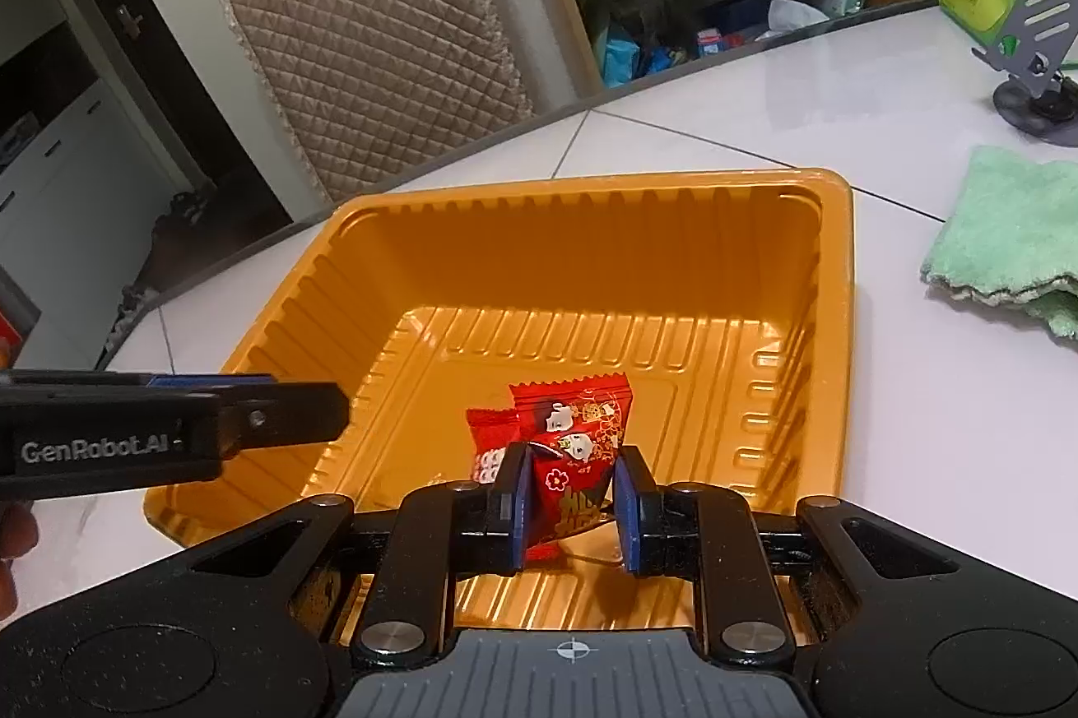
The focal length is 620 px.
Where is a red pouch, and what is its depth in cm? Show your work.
Position in the image: (575, 420)
Edges: (569, 381), (596, 524)
Span in the image = √((596 - 569)² + (524 - 381)²) = 146 px
Actual span ≈ 3.5 cm
Distance from the camera = focal length × actual span / span in the image = 620 × 3.5 / 146 = 14.9 cm
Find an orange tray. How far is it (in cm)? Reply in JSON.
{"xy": [708, 287], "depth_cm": 27.6}
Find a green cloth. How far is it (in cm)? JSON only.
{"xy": [1060, 243], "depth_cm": 21.4}
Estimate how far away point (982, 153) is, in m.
0.274
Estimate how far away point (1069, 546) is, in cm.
16.0
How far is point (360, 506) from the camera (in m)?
0.273
